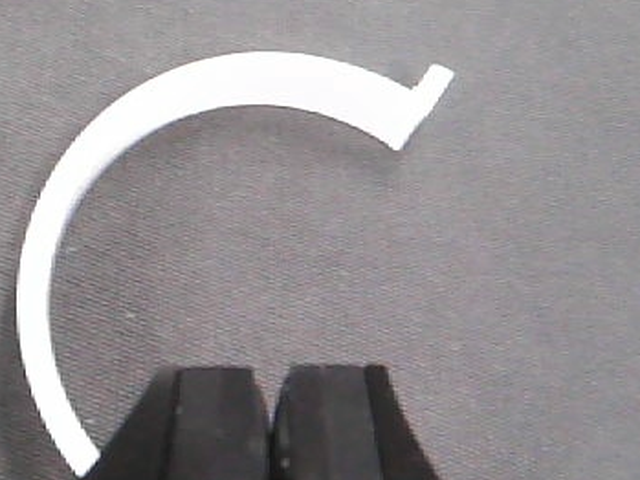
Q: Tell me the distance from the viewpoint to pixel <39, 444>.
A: 10.4 inches
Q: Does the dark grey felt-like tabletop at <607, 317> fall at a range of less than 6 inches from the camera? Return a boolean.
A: False
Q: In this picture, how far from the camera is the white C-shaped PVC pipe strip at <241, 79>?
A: 12.2 inches
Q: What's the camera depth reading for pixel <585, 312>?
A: 13.0 inches
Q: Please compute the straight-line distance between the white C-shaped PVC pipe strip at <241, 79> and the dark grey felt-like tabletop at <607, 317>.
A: 6.1 inches
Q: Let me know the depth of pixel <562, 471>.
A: 12.2 inches
